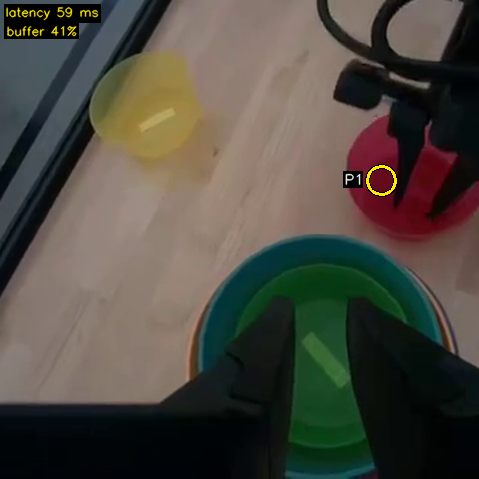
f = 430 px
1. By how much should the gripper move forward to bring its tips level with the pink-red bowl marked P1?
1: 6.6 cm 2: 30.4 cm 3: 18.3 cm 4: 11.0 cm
2
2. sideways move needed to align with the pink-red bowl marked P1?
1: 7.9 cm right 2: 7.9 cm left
1
